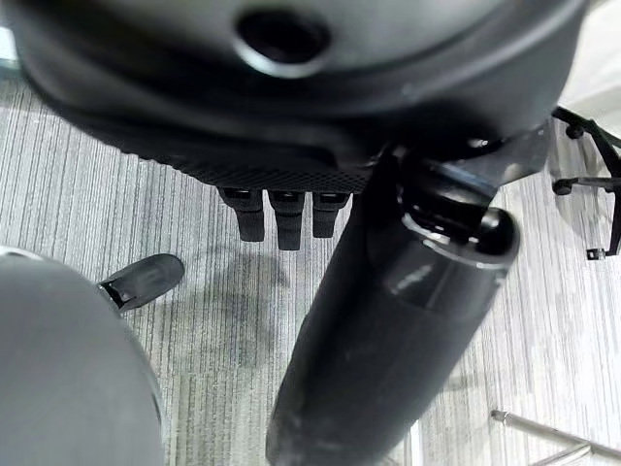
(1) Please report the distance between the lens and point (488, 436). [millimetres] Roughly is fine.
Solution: The camera is 802 millimetres from point (488, 436).
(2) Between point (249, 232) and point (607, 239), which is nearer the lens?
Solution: point (249, 232)
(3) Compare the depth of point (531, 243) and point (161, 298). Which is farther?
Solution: Farther: point (531, 243)
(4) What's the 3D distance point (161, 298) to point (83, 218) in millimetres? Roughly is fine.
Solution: Estimated: 193 millimetres.
